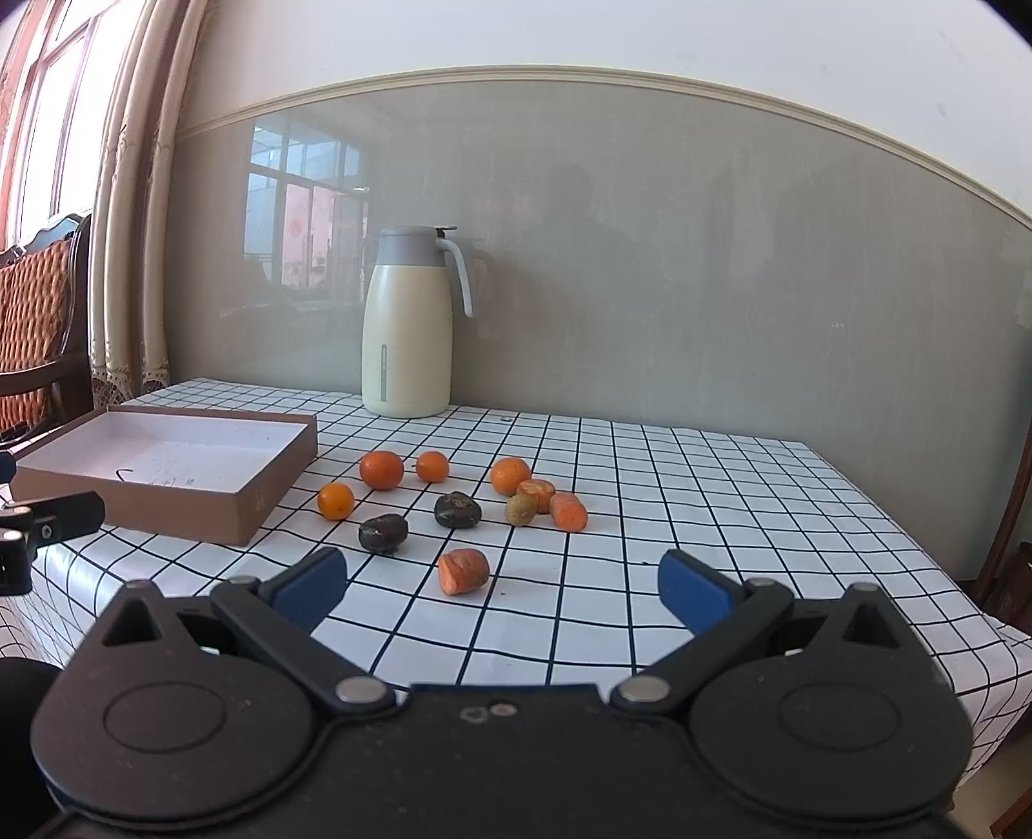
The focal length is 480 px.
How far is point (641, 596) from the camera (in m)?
0.32
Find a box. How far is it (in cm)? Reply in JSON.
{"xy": [202, 476], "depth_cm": 43.4}
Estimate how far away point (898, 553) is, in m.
0.35
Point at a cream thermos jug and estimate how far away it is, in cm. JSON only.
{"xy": [406, 330], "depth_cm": 64.3}
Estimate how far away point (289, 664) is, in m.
0.06
